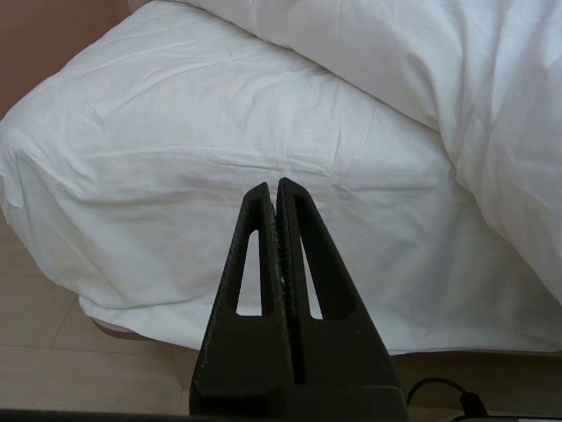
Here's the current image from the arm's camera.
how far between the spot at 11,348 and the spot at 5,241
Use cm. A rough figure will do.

Around 37 cm, point to point.

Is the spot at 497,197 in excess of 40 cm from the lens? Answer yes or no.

No

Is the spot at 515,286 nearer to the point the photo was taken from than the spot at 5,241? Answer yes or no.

Yes

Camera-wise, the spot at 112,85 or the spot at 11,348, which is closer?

Closer: the spot at 112,85

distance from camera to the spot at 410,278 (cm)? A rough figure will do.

Roughly 45 cm from the viewpoint.

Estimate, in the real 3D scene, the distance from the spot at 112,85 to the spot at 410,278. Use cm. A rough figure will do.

That's roughly 41 cm.

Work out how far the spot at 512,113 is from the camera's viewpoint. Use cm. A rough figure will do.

Somewhere near 31 cm.

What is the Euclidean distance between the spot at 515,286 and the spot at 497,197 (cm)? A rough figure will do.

15 cm or so.

